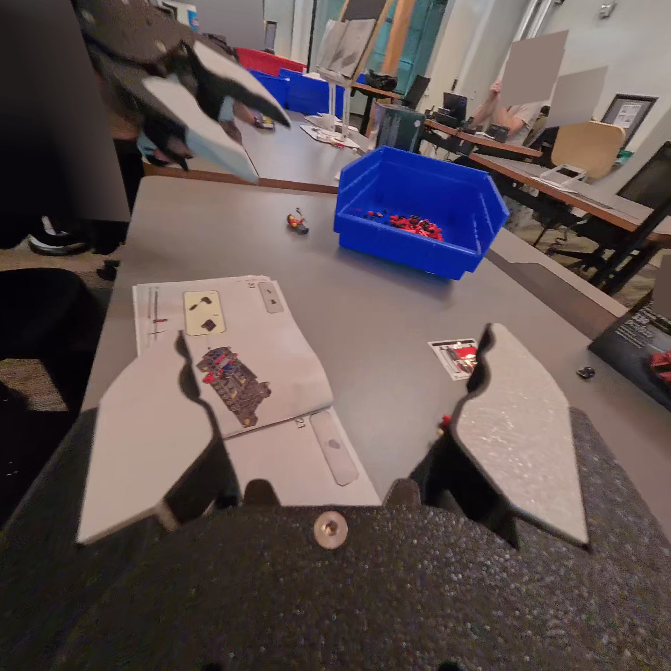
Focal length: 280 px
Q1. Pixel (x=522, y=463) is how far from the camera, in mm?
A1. 64 mm

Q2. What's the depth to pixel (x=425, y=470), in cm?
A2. 20.6 cm

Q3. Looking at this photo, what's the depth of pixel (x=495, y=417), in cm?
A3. 7.5 cm

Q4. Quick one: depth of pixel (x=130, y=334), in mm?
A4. 236 mm

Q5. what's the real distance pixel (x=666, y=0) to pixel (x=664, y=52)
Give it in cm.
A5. 51.5 cm

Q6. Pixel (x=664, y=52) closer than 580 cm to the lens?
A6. yes

